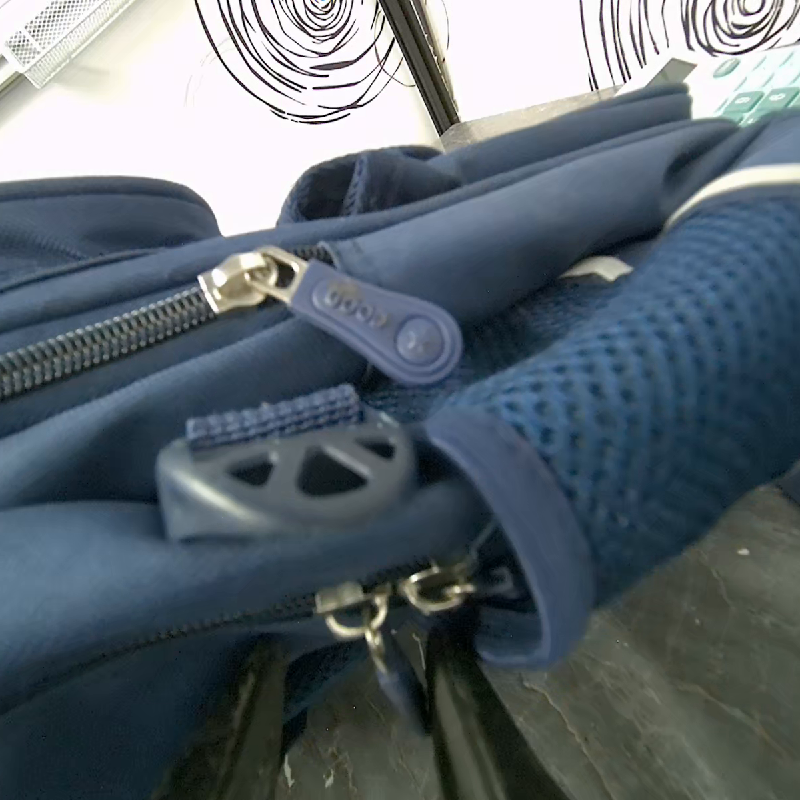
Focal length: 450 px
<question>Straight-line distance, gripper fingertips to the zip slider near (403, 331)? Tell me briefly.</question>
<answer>The gap from the gripper tips to the zip slider near (403, 331) is around 64mm.</answer>
